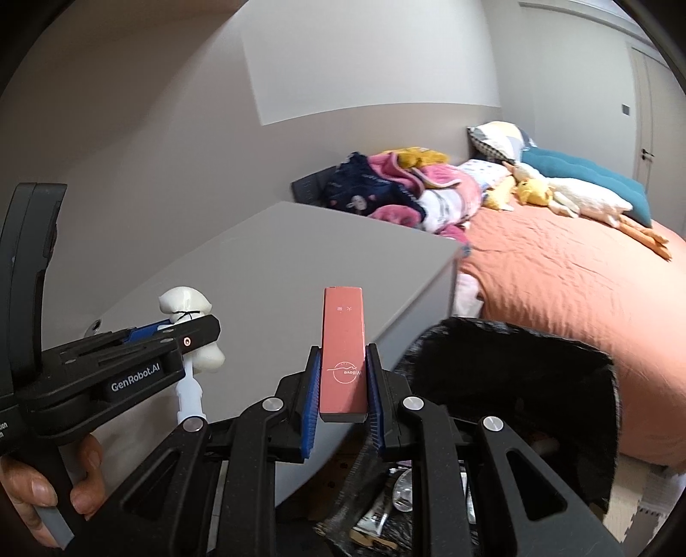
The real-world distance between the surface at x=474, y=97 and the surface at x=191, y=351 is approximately 207.3 cm.
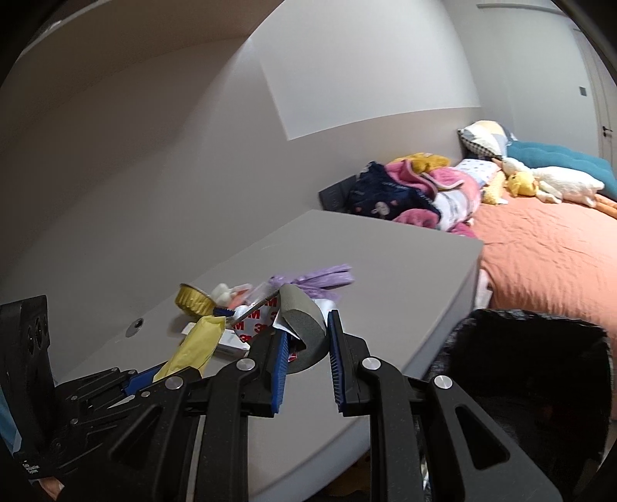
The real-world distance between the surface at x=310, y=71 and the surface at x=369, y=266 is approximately 63.3 cm.
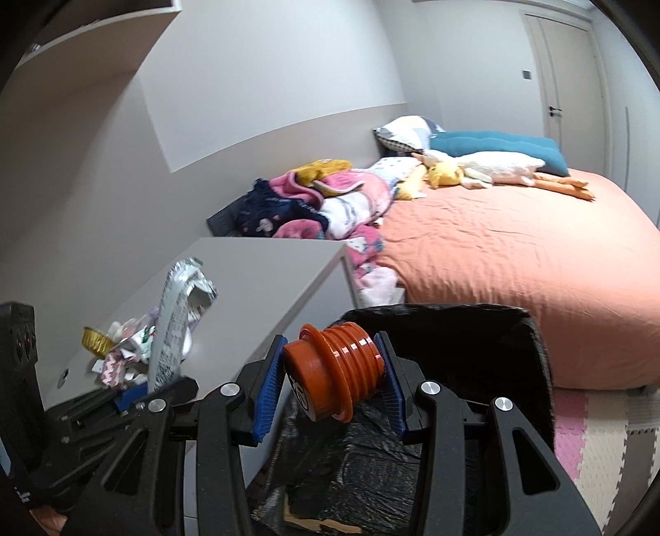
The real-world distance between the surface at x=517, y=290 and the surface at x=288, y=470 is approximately 72.3 cm.
